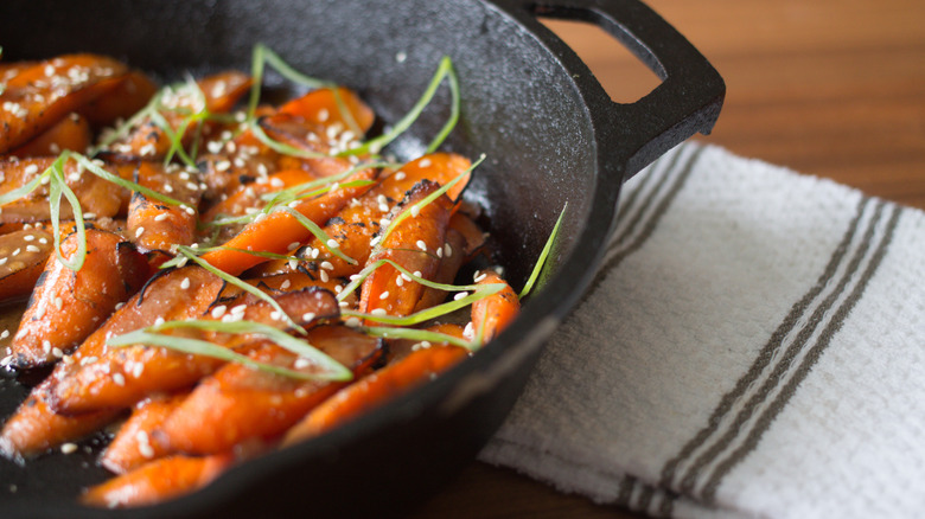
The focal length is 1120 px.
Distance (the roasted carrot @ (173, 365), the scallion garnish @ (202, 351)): 1.0 centimetres
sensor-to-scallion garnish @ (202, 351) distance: 29.5 centimetres
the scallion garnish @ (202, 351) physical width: 0.3 centimetres
